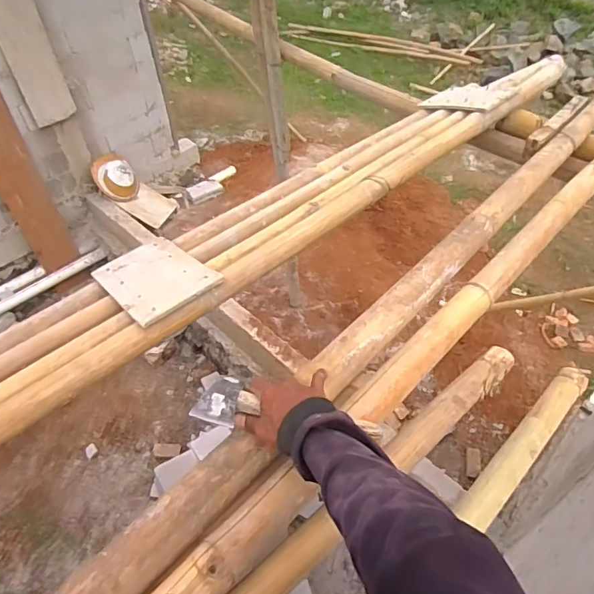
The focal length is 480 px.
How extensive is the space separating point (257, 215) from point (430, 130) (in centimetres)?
56.5

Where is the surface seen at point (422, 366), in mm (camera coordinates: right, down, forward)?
(189, 102, 721)

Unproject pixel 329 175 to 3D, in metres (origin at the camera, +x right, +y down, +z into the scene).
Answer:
(0.086, -0.315, 1.213)

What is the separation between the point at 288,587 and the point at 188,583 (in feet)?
0.385

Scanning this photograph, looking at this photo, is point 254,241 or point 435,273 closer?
point 435,273

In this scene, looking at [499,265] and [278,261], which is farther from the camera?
[278,261]

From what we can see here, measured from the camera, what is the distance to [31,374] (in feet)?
2.706

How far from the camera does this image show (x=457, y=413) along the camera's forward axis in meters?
0.721

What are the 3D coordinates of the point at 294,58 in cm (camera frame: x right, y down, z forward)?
(-0.7, -97.7, 190.9)

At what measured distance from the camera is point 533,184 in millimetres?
1026

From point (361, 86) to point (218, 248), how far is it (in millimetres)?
1119

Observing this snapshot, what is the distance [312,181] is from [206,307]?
49.0 cm

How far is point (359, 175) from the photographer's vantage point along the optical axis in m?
1.161

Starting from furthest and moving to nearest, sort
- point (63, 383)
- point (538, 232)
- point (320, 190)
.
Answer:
point (320, 190) → point (538, 232) → point (63, 383)

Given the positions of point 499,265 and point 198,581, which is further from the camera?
point 499,265

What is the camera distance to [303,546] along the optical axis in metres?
0.586

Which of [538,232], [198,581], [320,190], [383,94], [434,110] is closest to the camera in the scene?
[198,581]

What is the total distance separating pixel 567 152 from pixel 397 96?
2.566 ft

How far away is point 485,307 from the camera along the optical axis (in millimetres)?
807

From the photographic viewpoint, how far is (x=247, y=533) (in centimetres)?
55.6

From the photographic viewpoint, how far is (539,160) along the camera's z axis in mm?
1074

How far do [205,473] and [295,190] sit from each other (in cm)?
79.1

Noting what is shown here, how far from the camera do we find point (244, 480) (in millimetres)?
600
